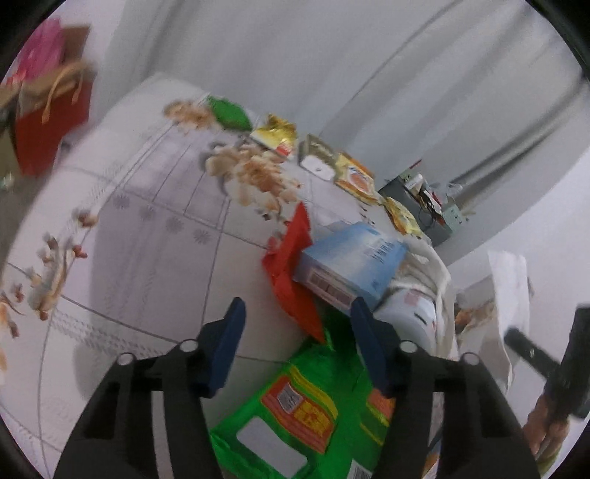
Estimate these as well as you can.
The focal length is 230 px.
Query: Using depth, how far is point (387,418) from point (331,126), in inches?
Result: About 41 inches
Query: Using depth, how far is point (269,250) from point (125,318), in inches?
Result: About 5 inches
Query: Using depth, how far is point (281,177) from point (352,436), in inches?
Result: About 12 inches
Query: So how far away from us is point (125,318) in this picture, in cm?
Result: About 11 centimeters
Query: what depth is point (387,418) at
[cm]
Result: About 16 centimeters
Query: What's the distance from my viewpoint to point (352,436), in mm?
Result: About 131 millimeters
